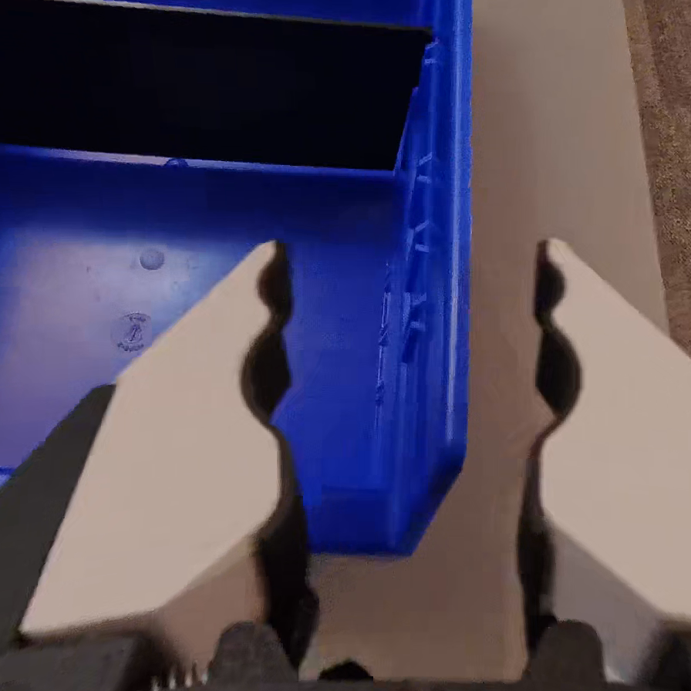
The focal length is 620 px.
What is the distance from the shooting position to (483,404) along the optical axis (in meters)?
0.229

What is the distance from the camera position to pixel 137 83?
0.226 metres

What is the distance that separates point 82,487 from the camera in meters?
0.080

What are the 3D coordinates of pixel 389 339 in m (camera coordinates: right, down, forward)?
(0.017, -0.003, 0.222)

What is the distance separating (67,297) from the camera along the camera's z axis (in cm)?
24.6

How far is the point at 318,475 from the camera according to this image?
0.721 feet

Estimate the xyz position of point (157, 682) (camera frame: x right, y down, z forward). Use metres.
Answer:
(-0.018, 0.033, 0.068)

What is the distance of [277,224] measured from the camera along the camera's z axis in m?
0.256

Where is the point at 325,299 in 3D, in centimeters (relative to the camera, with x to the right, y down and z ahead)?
(-0.6, -1.9, 24.4)

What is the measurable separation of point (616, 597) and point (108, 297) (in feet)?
0.721

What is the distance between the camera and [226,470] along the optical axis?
8.0 cm

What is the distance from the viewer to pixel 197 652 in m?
0.070

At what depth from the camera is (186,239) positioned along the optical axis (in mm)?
254
